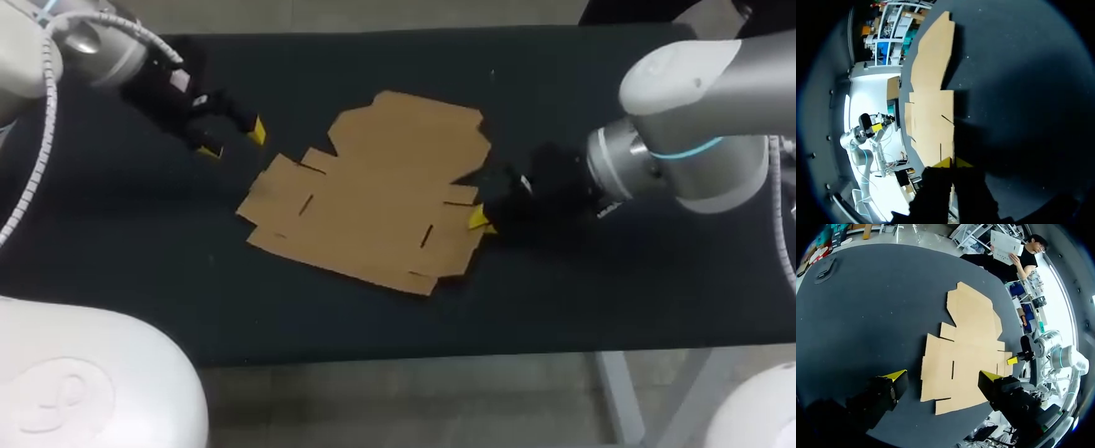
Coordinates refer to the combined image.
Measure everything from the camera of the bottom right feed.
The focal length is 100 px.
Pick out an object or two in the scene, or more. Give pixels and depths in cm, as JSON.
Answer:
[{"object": "box", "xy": [967, 353], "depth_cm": 26.5}]

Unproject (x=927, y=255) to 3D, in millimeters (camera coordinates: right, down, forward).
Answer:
(-61, -294, 283)

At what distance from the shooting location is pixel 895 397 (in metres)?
0.074

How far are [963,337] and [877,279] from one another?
0.857 ft

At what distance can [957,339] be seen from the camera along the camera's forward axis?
25.6cm

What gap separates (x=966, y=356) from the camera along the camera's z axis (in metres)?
0.260

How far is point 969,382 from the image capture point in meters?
0.247

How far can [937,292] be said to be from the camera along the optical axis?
26.1 cm

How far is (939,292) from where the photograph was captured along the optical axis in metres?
0.264

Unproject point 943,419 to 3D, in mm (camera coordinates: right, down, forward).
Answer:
(-4, 198, 185)

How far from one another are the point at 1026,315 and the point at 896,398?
461.1 cm

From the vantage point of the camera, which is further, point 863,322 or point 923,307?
point 923,307

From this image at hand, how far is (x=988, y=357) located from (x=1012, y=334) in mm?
286

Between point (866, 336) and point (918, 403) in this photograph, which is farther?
point (918, 403)

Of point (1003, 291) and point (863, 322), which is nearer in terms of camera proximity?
point (863, 322)

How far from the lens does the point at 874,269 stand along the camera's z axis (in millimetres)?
172

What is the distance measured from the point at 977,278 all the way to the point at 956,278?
0.158 meters

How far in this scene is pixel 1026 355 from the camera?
321 mm
